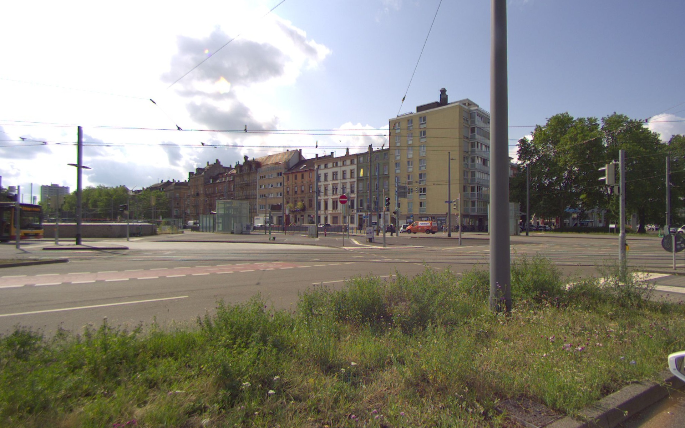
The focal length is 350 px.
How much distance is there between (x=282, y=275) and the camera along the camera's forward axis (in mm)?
9760

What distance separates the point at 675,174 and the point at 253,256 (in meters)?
73.9

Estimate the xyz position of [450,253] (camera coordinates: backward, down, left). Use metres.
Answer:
(-16.73, 1.68, -5.04)

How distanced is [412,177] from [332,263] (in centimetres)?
6023

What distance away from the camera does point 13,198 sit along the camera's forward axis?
66.3 feet

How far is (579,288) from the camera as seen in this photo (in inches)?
239

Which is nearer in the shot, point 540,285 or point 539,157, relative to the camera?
point 540,285

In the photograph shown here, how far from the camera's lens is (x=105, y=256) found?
1475 centimetres

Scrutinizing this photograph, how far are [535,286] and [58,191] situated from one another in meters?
28.5

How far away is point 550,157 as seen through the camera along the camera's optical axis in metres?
62.8

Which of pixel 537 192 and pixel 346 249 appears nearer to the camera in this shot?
pixel 346 249

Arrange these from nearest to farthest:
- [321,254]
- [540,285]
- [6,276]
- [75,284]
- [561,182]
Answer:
[540,285] → [75,284] → [6,276] → [321,254] → [561,182]

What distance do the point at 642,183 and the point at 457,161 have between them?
27.6 meters

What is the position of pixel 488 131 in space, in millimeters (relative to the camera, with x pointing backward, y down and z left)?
(-5282, -1231, -2154)

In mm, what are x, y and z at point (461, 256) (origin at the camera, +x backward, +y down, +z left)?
(-15032, 1653, -4960)

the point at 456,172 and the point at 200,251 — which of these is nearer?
the point at 200,251

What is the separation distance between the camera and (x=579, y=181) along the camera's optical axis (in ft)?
188

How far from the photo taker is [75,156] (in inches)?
864

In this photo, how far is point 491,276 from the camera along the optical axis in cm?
518

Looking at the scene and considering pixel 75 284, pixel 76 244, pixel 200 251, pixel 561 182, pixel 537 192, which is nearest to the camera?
pixel 75 284

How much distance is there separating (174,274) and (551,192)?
228ft

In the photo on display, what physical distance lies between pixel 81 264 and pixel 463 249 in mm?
16998

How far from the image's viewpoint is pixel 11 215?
2428 cm
